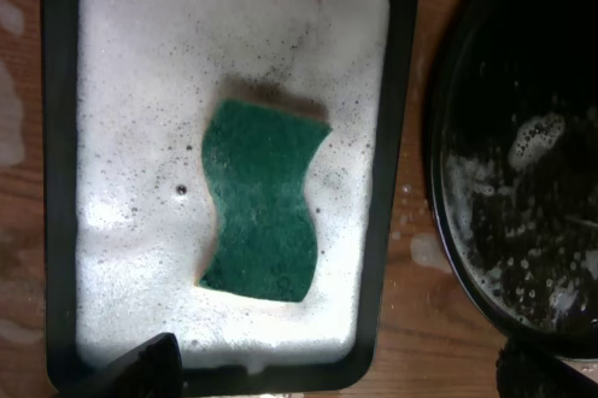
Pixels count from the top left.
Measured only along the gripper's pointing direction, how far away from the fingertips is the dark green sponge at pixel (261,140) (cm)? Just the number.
16.0
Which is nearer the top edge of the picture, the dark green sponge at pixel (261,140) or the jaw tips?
the dark green sponge at pixel (261,140)
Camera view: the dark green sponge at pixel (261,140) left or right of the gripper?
left
